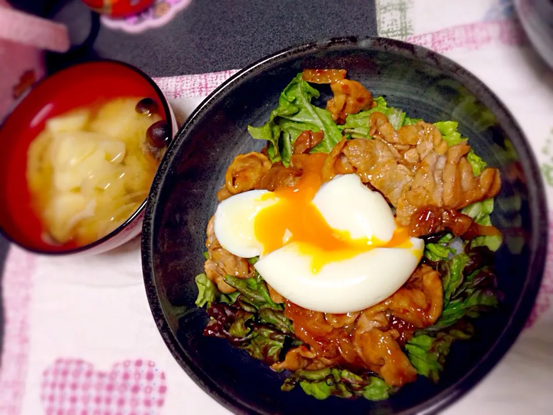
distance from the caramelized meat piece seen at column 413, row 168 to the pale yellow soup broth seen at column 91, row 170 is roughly 14.8cm
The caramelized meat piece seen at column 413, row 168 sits 24.8cm from the camera.
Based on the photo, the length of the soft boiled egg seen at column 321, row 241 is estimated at 8.3cm.
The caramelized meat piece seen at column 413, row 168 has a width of 4.2cm.
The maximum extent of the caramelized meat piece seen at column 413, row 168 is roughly 6.8cm.
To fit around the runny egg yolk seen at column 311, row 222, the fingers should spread 4.1cm.
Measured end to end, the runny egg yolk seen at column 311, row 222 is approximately 6.3cm.
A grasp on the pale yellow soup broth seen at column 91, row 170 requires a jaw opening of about 7.9cm.
